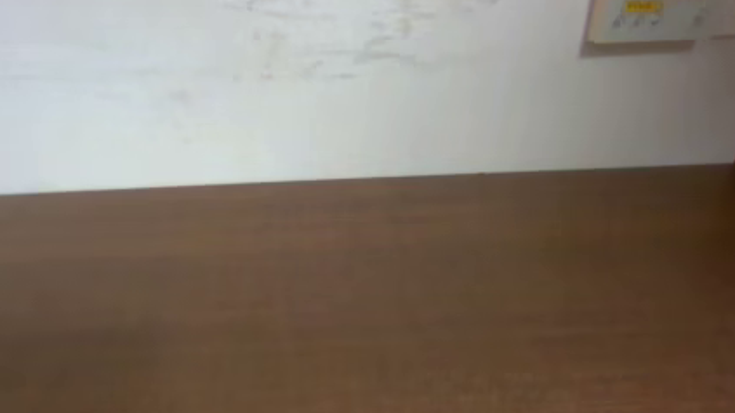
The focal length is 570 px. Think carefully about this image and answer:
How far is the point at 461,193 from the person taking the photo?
60.7 centimetres

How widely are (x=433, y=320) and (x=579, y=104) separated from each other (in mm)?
358

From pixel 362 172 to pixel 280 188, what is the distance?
9.5cm

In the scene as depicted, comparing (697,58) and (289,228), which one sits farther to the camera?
(697,58)

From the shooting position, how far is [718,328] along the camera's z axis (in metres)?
0.41

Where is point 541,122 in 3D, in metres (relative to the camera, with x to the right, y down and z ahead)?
(0.189, -0.092, 0.648)

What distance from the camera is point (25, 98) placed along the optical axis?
543 mm

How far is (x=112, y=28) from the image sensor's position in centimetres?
52.9

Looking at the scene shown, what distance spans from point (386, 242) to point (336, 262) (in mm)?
57

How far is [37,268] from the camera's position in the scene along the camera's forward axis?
0.45 meters

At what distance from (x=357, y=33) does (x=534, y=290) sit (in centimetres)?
30.2

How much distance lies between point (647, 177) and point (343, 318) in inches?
16.95

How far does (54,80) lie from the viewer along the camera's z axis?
1.772 feet

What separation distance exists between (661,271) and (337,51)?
13.92 inches

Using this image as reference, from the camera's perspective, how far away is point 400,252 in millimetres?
492

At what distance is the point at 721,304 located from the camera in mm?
439

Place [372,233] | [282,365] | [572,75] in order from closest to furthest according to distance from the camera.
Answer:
[282,365] < [372,233] < [572,75]

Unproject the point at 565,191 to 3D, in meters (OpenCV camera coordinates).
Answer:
(0.207, -0.014, 0.619)

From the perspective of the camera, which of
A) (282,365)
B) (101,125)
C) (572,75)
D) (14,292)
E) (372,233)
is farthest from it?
(572,75)

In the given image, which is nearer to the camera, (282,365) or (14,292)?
(282,365)

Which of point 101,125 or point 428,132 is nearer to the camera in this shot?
point 101,125

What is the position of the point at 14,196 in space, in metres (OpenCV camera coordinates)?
(-0.383, -0.011, 0.577)

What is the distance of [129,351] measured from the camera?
360 millimetres
